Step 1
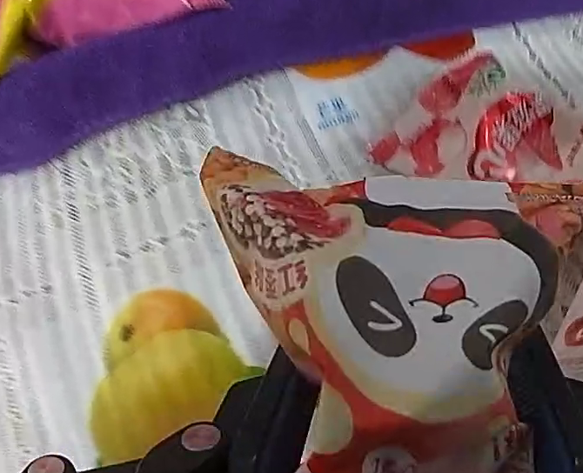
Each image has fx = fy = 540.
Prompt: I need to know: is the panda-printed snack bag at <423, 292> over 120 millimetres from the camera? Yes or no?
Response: no

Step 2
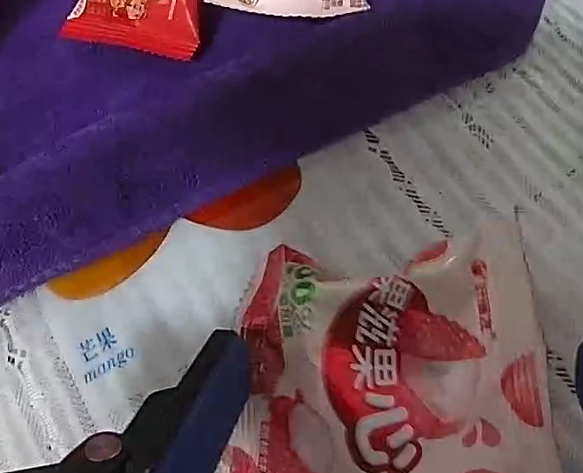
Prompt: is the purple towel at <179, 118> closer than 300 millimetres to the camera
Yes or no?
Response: yes

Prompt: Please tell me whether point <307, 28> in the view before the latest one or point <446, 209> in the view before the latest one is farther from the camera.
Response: point <307, 28> in the view before the latest one

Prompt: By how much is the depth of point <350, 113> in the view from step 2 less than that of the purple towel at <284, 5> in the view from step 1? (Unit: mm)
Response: 34 millimetres

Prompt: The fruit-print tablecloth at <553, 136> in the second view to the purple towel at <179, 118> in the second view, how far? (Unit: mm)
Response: approx. 115 millimetres

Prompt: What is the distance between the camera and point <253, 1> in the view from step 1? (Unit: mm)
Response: approx. 181 millimetres

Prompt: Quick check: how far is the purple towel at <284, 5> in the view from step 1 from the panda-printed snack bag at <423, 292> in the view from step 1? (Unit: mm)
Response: approx. 144 millimetres

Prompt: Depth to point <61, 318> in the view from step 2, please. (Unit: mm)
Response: approx. 140 millimetres

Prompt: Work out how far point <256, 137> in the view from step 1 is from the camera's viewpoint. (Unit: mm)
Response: approx. 198 millimetres

